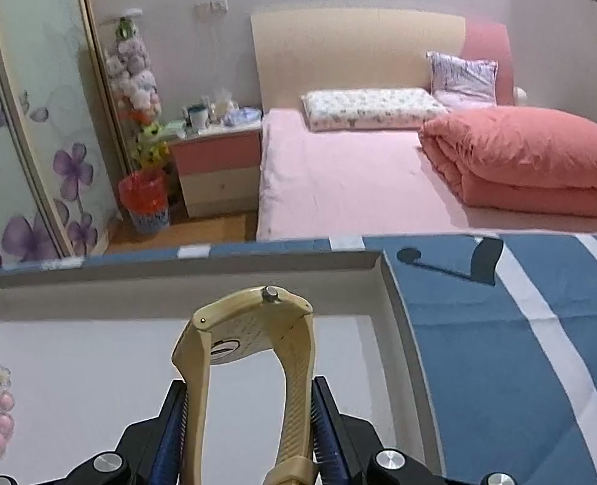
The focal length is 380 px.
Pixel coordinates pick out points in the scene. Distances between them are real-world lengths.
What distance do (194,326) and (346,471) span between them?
0.058m

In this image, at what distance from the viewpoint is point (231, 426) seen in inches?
6.85

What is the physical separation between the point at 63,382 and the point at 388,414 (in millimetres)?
199

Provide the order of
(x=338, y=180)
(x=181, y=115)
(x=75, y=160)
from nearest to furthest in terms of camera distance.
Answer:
(x=338, y=180)
(x=75, y=160)
(x=181, y=115)

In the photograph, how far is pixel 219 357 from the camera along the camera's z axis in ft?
0.396

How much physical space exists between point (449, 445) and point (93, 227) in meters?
1.929

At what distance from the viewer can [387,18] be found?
5.703 ft

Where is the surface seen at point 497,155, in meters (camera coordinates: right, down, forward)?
(0.540, -0.248, 0.908)

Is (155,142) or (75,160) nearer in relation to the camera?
(75,160)

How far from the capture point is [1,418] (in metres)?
0.140

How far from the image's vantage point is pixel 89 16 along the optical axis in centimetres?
161.6

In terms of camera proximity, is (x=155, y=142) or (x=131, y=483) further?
(x=155, y=142)

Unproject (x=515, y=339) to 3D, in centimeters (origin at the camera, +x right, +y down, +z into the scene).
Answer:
(14.4, 5.7, 21.4)

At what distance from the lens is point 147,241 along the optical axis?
182.7 centimetres

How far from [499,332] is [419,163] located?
3.810 ft

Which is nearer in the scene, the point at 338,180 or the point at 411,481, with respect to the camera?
the point at 411,481

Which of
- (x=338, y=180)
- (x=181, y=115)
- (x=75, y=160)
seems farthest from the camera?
(x=181, y=115)

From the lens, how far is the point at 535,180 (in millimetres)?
910

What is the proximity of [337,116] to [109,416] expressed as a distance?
158.7 cm

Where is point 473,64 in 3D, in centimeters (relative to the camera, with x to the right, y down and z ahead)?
(98.5, -100.0, 177.6)

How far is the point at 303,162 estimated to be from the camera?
4.383 ft

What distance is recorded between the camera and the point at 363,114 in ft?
5.230

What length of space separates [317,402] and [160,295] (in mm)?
184
